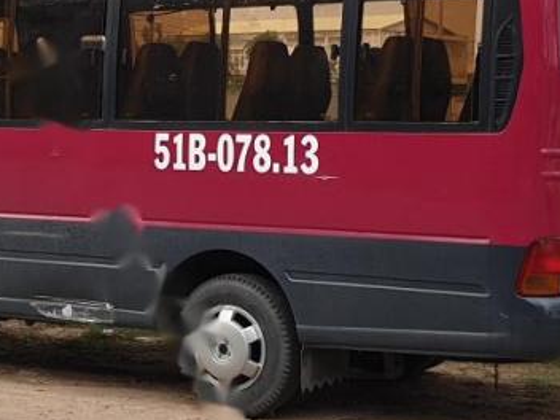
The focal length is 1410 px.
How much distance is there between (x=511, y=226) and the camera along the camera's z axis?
6.79 m

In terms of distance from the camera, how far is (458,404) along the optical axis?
819 centimetres

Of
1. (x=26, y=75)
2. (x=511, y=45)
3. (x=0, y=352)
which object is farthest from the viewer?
(x=0, y=352)

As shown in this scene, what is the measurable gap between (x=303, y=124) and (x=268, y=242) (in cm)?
65

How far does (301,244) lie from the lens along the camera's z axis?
24.2 feet

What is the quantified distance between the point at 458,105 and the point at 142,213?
1.96 meters

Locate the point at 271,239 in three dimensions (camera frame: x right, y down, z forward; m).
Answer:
(-0.05, 0.16, 7.44)

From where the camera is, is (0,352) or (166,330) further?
(0,352)

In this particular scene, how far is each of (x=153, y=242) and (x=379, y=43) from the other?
1730 millimetres

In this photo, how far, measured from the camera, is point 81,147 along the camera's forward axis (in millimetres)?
8032

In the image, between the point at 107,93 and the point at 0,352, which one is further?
the point at 0,352

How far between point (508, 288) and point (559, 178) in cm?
58

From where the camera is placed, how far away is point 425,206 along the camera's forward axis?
6.99 metres

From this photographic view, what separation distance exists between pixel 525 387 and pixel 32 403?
2.97 metres

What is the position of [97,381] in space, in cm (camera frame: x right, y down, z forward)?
(-114, 107, 878)

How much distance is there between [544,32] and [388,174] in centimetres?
103

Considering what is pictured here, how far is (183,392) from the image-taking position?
8394mm

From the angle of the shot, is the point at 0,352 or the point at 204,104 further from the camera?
the point at 0,352

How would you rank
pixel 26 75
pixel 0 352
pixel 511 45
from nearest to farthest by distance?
1. pixel 511 45
2. pixel 26 75
3. pixel 0 352

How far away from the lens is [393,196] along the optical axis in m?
7.07

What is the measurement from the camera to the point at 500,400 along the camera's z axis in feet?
27.3

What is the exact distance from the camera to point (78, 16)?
8073mm

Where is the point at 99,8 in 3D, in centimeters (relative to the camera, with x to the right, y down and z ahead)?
(-103, -115, 800)
